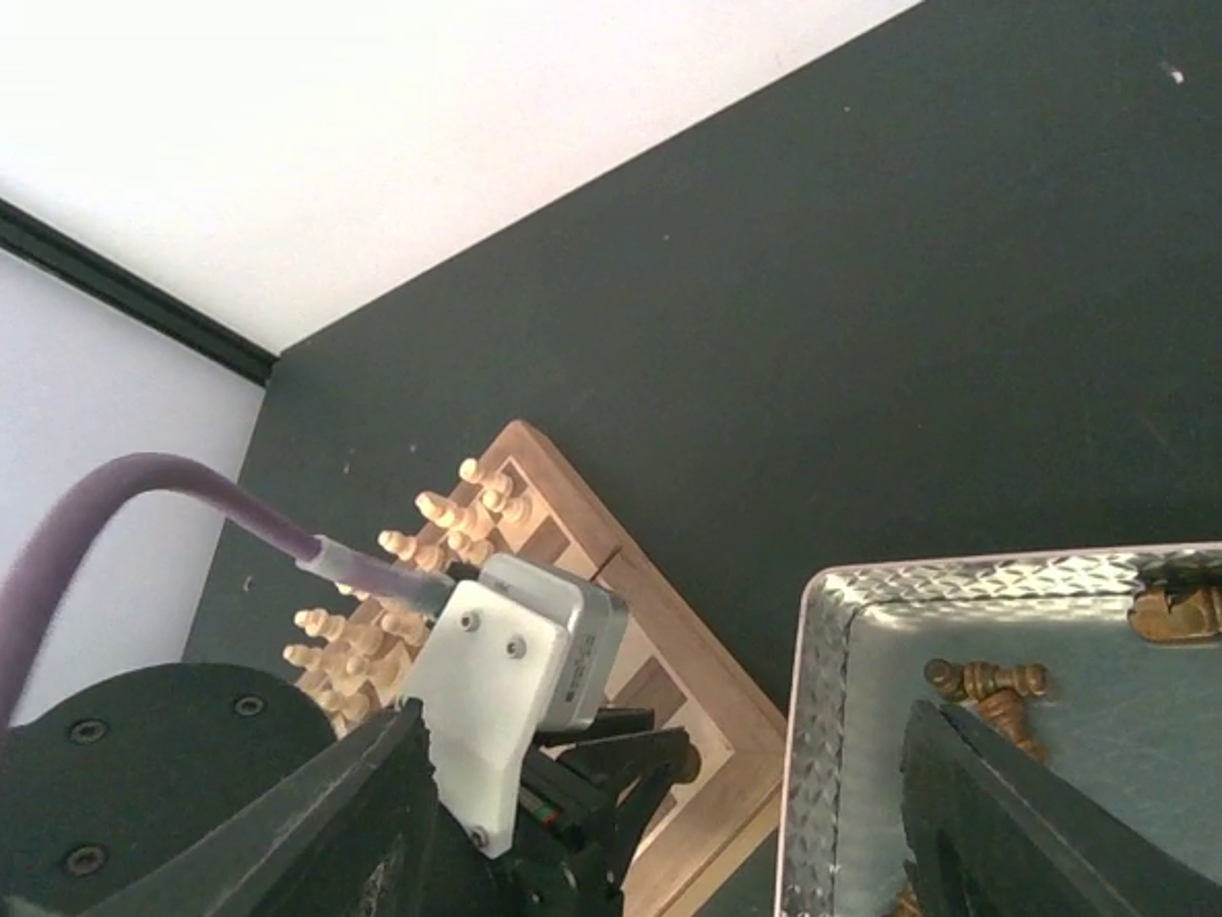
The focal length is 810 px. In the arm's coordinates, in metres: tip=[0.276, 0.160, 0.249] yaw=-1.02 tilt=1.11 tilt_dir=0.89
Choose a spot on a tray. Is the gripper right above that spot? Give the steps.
Tray: pixel (1185, 738)
Going straight down, the gripper lands at: (1073, 887)
Error right in the image ≈ 0.045 m
Error up in the image ≈ 0.042 m
Image right, in the arm's axes = (cos(yaw), sin(yaw)) = (cos(-1.02), sin(-1.02)) = (0.523, -0.852)
Image up, in the arm's axes = (-sin(yaw), cos(yaw)) = (0.852, 0.523)
Move = error right * image right + error up * image up = 0.045 * (0.523, -0.852) + 0.042 * (0.852, 0.523) = (0.059, -0.016) m
New position = tip + move = (0.276, 0.160) + (0.059, -0.016) = (0.335, 0.144) m
Distance to move = sqrt(0.059^2 + (-0.016)^2) = 0.061 m
Lined up (within 0.02 m)? 0.061 >= 0.02, so no
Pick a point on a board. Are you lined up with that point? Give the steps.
Board: pixel (673, 670)
Going straight down, the gripper lands at: (1073, 887)
Error right in the image ≈ -0.139 m
Error up in the image ≈ 0.093 m
Image right, in the arm's axes = (cos(yaw), sin(yaw)) = (cos(-1.02), sin(-1.02)) = (0.523, -0.852)
Image up, in the arm's axes = (-sin(yaw), cos(yaw)) = (0.852, 0.523)
Move = error right * image right + error up * image up = -0.139 * (0.523, -0.852) + 0.093 * (0.852, 0.523) = (0.007, 0.167) m
New position = tip + move = (0.276, 0.160) + (0.007, 0.167) = (0.283, 0.327) m
Distance to move = sqrt(0.007^2 + 0.167^2) = 0.167 m
Lined up (within 0.02 m)? 0.167 >= 0.02, so no
